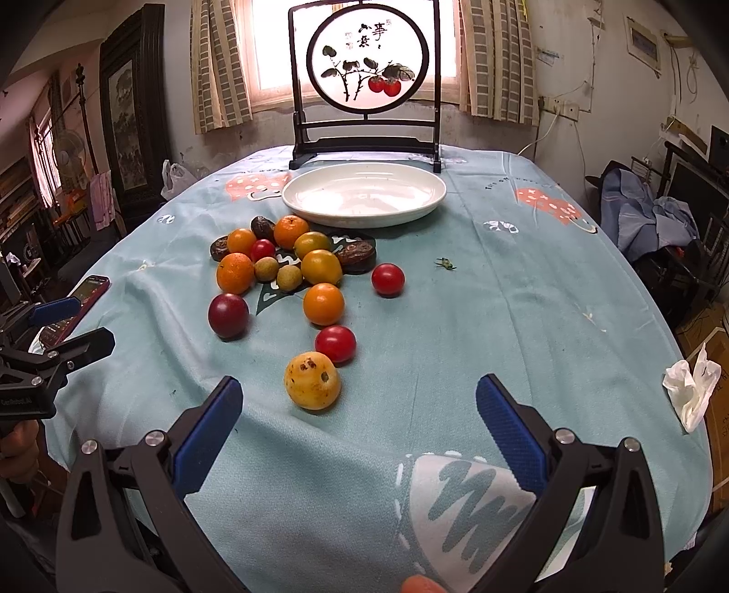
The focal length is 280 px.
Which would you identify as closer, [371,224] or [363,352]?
[363,352]

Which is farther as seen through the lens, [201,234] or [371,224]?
[201,234]

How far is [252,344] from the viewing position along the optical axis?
0.23 meters

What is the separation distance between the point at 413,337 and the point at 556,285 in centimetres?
18.2

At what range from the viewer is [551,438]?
61mm

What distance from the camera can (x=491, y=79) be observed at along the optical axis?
714mm

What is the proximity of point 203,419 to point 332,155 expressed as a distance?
0.75 m

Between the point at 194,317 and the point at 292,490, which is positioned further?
the point at 194,317

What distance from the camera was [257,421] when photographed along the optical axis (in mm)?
150

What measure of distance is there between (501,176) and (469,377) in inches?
19.91

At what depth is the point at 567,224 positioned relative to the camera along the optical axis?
358 mm

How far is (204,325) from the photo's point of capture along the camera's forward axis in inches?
9.70

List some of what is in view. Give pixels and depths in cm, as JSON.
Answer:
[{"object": "teal-clothed desk", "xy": [501, 319], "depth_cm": 22.9}]

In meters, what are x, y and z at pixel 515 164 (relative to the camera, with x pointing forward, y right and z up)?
(0.596, 0.405, 0.351)

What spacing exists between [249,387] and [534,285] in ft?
0.95

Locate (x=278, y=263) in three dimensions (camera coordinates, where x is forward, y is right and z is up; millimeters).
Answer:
(297, -91, 37)

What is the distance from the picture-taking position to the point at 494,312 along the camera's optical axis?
0.778ft

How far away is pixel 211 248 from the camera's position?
331 mm
